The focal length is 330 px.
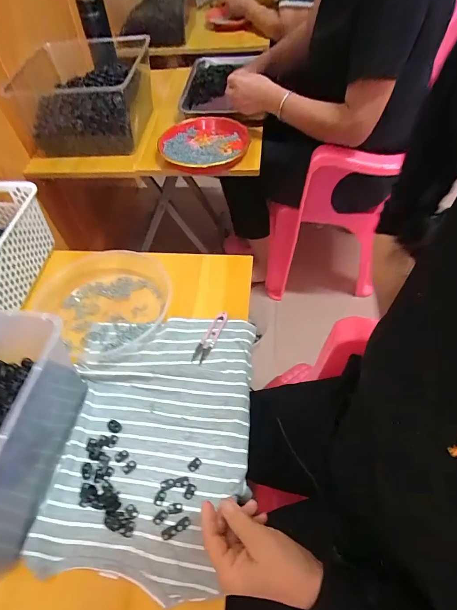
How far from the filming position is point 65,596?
0.292 metres

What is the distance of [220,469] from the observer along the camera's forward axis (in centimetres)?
38.6

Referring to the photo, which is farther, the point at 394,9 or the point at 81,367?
the point at 394,9

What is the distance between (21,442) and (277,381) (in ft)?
2.466

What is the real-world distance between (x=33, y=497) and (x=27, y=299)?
0.366 m

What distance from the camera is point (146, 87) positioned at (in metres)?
1.019

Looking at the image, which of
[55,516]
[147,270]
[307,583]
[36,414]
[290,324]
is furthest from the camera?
[290,324]

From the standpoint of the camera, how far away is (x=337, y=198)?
1.112 metres

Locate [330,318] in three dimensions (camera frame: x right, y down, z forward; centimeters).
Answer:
(36.5, 7.9, 124.6)

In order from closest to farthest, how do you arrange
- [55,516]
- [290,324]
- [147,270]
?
[55,516], [147,270], [290,324]

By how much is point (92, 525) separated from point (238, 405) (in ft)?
0.790

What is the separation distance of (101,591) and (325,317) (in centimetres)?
109.7

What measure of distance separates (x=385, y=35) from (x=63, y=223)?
1.044 metres

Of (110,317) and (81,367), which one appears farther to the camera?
(110,317)

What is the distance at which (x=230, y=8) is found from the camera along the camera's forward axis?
1491 mm

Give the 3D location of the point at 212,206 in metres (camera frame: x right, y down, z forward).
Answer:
(-0.075, -0.346, 1.404)

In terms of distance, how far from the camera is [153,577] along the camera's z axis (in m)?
0.303

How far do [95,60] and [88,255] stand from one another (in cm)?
68.9

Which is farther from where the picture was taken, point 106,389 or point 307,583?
point 106,389

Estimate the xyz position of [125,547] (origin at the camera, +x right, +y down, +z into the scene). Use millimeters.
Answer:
(-122, 287, 324)

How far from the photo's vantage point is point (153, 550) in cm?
32.1

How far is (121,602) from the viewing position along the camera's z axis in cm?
29.1

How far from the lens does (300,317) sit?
4.127 ft
